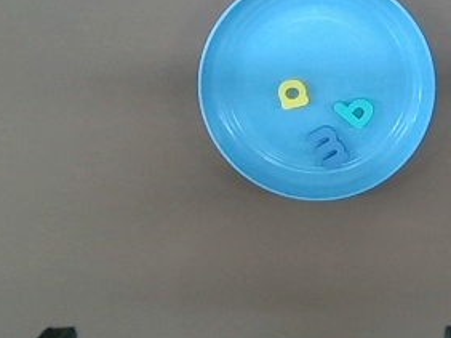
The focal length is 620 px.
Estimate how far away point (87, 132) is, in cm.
55.9
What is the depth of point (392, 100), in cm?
53.5
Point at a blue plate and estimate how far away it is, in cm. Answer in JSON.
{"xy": [317, 76], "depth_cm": 53.4}
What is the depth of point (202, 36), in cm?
53.4
